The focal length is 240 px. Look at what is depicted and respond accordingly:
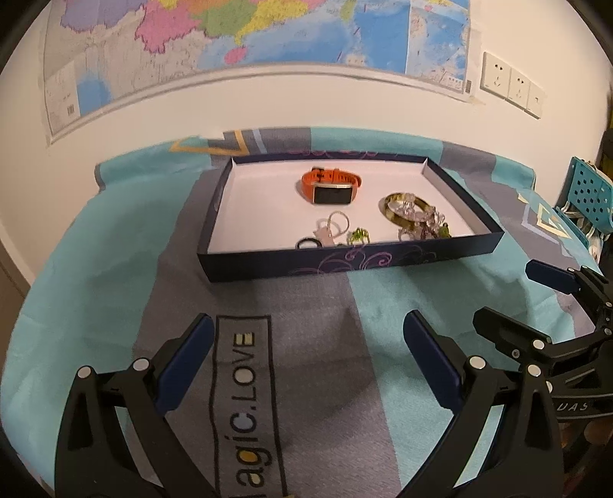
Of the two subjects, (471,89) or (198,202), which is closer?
(198,202)

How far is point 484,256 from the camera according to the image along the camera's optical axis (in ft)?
0.680

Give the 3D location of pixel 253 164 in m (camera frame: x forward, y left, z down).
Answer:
(0.299, 0.074, -0.113)

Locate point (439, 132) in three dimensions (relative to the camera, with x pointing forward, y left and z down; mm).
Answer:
(366, -255, -224)

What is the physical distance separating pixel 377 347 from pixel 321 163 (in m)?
0.249

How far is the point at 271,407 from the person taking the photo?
4.48 inches

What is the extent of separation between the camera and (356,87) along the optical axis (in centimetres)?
31.5

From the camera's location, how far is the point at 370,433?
3.99 inches

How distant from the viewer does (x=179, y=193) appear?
0.915ft

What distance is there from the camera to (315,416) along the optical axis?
11.0 cm

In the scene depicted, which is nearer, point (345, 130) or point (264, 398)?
point (264, 398)

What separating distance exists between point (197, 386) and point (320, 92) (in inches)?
15.84

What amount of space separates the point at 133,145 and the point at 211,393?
447 millimetres

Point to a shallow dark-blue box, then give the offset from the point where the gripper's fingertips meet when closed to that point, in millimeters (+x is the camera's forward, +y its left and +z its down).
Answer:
(345, 264), offset (53, -29, -22)

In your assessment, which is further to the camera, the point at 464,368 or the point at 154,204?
the point at 154,204

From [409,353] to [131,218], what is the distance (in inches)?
13.10

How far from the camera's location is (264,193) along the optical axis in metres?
0.272

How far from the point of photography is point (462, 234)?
0.232 m
